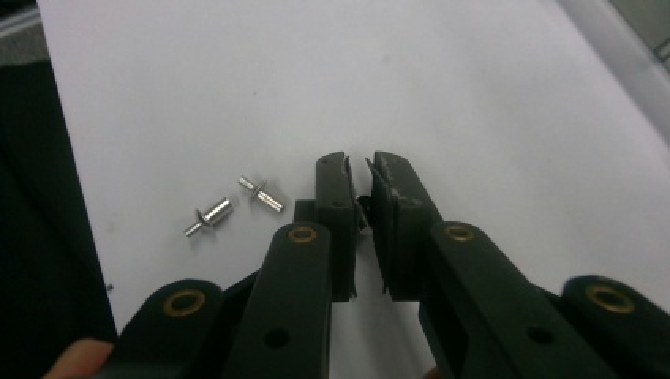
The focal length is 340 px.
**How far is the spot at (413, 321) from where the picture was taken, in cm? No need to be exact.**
10 cm

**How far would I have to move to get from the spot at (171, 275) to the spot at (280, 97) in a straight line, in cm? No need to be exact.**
7 cm

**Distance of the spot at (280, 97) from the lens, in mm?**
126 mm

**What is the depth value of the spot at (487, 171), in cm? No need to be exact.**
11 cm

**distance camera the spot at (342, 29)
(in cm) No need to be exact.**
13 cm

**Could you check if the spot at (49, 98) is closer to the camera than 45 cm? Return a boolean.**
true

